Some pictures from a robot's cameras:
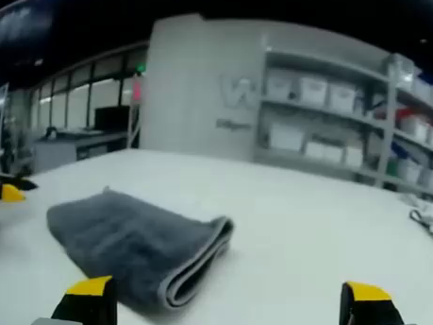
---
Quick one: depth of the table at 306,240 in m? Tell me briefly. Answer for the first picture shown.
Close to 0.34 m.
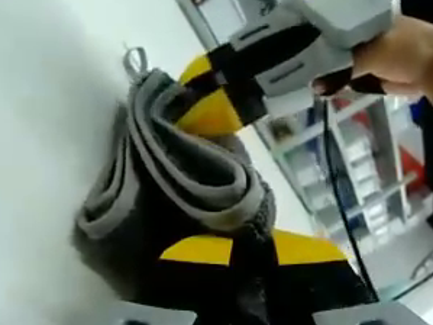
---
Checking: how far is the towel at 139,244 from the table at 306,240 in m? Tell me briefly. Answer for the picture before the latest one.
roughly 0.30 m
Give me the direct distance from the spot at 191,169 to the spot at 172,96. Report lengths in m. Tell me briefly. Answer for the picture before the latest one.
Straight line: 2.25 m.
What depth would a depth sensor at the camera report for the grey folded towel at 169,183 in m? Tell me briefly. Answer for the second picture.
0.15 m from the camera.
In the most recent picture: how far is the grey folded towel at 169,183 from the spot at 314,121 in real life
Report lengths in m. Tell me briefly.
approx 3.24 m
